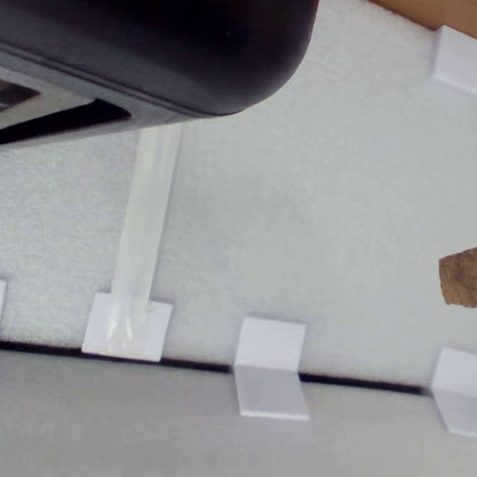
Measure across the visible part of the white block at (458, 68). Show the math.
Physical size ≈ 6.3 cm
Edges: (455, 87), (465, 35)
Apparent size = √((465 - 455)² + (87 - 35)²) = 53 px
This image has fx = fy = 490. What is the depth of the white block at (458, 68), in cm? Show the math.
Distance = focal length · physical size / apparent size = 490 · 6.3 / 53 = 58.2 cm
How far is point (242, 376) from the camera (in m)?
0.535
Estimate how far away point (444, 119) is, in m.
0.606
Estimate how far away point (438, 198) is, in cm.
61.2
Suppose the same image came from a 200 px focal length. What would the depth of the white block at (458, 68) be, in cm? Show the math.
Distance = focal length · physical size / apparent size = 200 · 6.3 / 53 = 23.8 cm
